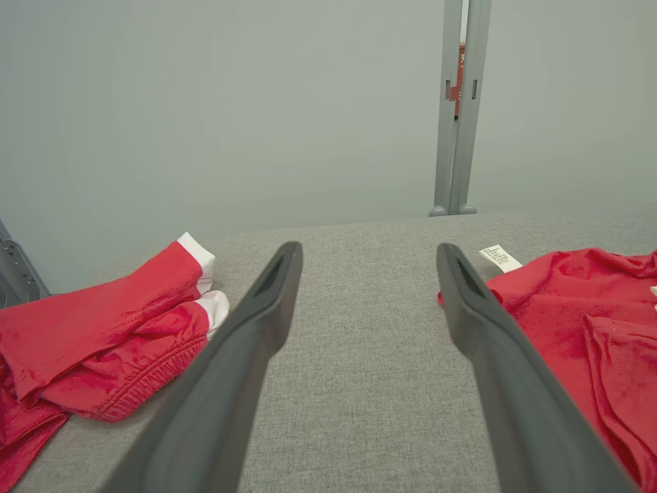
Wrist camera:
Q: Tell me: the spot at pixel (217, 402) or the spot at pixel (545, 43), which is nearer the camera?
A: the spot at pixel (217, 402)
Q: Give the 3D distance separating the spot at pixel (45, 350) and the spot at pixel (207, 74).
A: ~53cm
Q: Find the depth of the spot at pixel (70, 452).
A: ~22cm
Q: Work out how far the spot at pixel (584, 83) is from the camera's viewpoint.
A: ~59cm
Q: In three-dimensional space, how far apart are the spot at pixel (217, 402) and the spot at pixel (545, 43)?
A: ~76cm
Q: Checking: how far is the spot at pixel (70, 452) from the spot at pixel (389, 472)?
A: ~20cm
